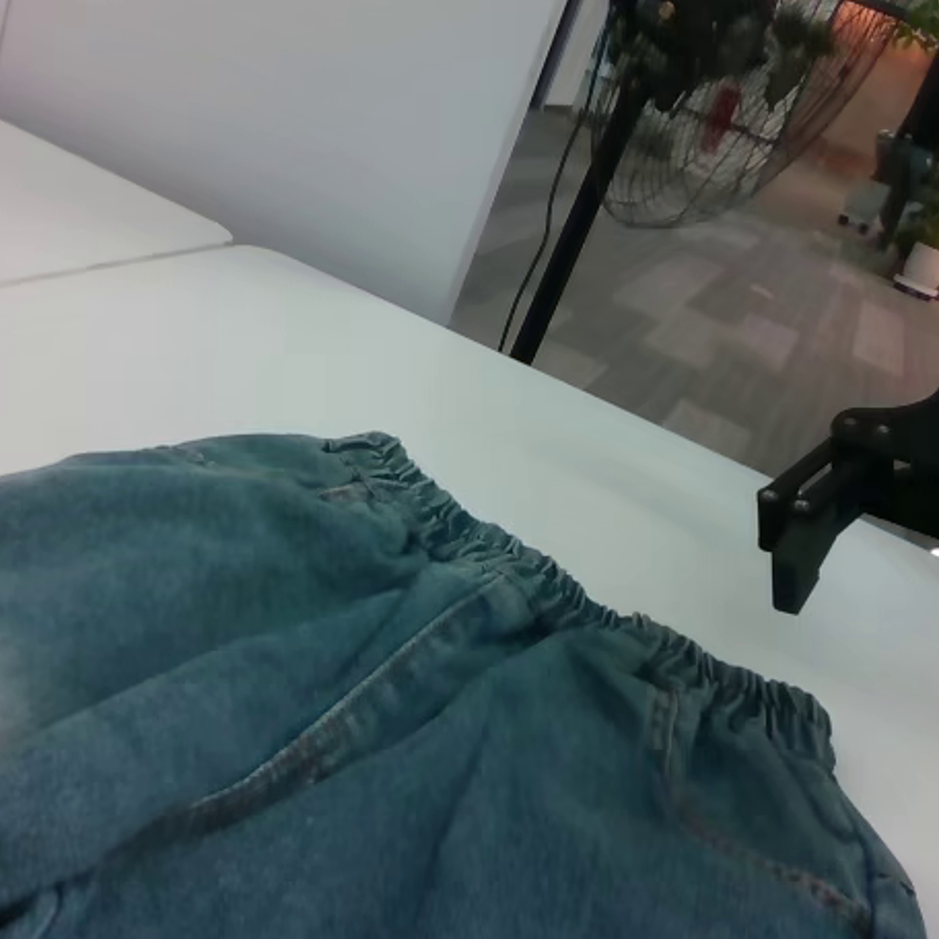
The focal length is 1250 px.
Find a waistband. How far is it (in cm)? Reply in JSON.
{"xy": [524, 567], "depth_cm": 47.1}
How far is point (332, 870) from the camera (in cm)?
30.9
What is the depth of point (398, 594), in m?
0.429
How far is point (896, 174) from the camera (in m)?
5.638
